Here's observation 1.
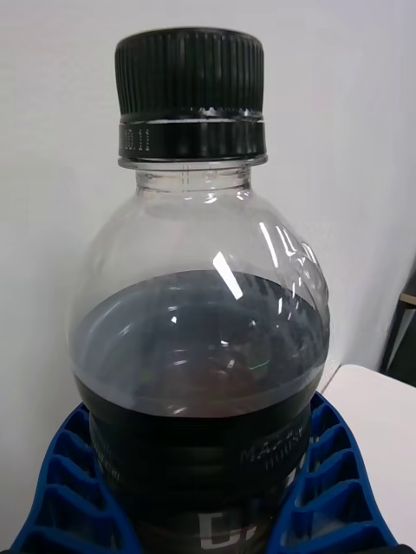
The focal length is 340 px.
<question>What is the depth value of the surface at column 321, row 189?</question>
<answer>34.9 cm.</answer>
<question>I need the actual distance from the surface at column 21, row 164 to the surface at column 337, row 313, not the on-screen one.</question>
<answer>51.0 cm.</answer>
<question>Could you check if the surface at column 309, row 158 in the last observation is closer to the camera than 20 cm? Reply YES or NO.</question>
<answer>NO.</answer>
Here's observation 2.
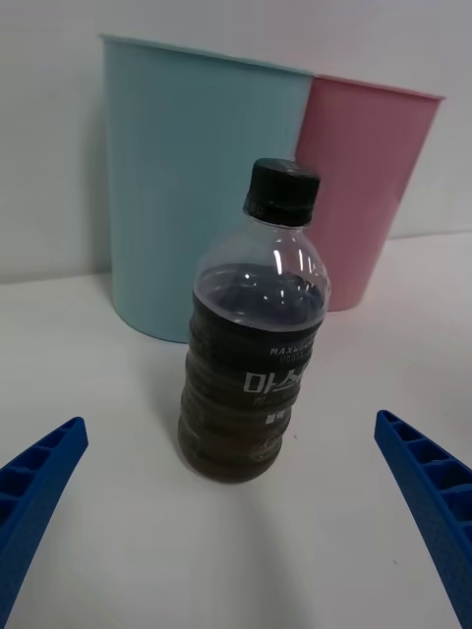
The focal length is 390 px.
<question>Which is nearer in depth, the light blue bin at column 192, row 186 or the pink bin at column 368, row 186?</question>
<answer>The light blue bin.</answer>
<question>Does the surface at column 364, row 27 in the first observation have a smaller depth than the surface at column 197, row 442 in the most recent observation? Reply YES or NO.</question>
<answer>NO.</answer>
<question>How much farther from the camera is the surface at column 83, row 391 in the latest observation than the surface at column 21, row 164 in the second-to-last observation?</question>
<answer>16.1 cm.</answer>
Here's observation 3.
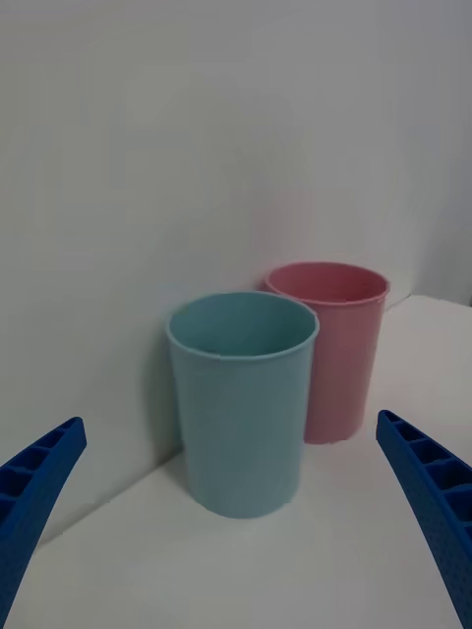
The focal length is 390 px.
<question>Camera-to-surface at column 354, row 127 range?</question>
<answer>62.0 cm.</answer>
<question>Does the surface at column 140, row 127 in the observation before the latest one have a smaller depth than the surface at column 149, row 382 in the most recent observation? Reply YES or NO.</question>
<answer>YES.</answer>
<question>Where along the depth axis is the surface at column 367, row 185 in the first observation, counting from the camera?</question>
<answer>46.7 cm.</answer>
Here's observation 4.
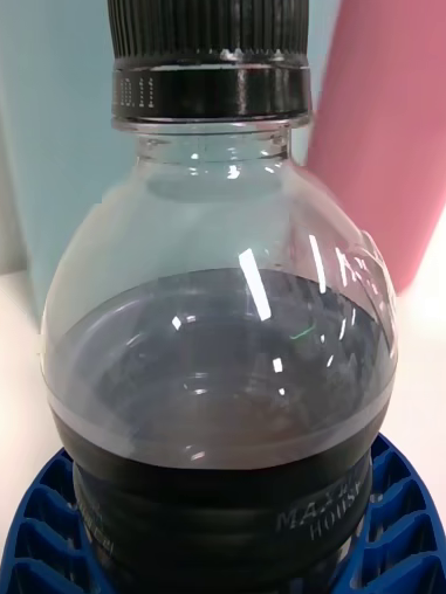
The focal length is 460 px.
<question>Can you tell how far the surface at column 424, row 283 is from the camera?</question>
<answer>37.4 cm.</answer>
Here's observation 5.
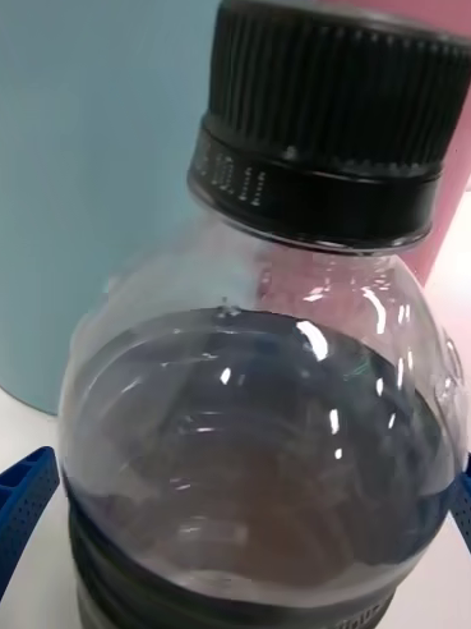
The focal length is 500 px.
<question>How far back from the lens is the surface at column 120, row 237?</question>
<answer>18.4 cm.</answer>
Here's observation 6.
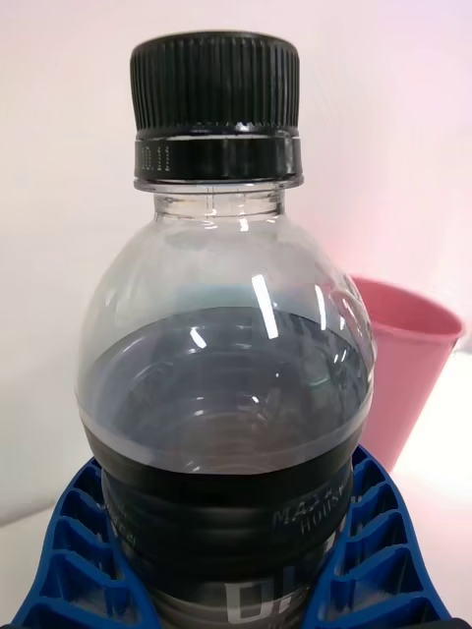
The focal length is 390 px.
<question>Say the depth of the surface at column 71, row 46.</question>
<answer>23.5 cm.</answer>
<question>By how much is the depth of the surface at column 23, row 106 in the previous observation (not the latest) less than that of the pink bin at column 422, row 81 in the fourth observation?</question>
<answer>8.3 cm.</answer>
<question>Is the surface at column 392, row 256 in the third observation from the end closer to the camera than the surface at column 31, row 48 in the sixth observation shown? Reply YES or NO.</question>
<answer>NO.</answer>
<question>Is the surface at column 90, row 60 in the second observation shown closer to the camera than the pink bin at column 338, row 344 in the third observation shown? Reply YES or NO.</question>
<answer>YES.</answer>
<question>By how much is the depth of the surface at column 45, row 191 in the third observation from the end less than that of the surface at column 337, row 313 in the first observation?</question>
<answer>34.2 cm.</answer>
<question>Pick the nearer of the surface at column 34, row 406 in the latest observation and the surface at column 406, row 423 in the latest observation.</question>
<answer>The surface at column 34, row 406 in the latest observation.</answer>
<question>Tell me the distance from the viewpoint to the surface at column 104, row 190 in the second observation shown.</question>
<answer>39.4 cm.</answer>
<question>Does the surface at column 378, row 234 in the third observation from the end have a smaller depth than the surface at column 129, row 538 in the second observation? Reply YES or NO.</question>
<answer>NO.</answer>
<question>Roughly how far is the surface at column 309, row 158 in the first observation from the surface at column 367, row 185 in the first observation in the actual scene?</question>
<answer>20.3 cm.</answer>
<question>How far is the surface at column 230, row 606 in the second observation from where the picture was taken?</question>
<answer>17.7 cm.</answer>
